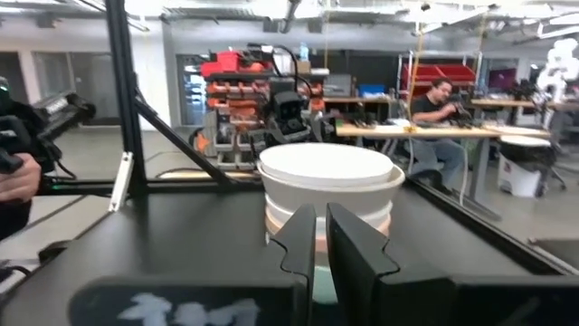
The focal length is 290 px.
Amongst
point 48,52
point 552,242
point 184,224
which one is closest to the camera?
point 184,224

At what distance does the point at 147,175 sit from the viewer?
2.511ft

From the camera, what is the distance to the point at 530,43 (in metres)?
4.294

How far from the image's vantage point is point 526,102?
321.9cm

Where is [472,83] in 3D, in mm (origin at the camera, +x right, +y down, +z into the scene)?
(2268, -1010, 3628)

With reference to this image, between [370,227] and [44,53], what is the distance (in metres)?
6.053

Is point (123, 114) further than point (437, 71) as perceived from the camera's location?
No

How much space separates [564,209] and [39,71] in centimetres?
697.1

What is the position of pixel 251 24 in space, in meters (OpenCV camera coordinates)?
(-0.636, -2.249, 4.701)

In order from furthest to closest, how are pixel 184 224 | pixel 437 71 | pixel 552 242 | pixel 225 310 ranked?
pixel 437 71
pixel 552 242
pixel 184 224
pixel 225 310

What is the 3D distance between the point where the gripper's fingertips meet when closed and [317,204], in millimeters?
175

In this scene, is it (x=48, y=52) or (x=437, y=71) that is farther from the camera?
(x=48, y=52)

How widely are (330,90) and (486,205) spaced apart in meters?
2.091

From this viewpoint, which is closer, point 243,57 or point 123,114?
point 123,114

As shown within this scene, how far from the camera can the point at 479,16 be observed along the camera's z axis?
4341mm

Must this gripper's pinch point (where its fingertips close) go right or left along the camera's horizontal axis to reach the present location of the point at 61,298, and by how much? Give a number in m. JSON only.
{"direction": "left", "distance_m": 0.298}

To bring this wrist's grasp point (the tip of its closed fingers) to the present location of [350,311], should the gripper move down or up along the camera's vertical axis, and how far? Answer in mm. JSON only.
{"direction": "down", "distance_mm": 20}

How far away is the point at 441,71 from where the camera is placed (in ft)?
11.820

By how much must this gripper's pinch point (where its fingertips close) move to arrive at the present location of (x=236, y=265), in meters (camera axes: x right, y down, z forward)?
(-0.091, 0.132, 0.328)

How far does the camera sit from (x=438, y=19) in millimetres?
4365

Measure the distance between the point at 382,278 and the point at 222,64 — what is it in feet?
8.202

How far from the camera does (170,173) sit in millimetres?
838

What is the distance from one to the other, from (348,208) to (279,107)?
34.6 centimetres

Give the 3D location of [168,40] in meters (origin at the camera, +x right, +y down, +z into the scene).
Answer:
(-1.969, -2.010, 4.711)

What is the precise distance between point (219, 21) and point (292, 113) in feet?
15.707

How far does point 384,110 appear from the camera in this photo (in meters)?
3.581

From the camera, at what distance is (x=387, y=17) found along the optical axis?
4.495m
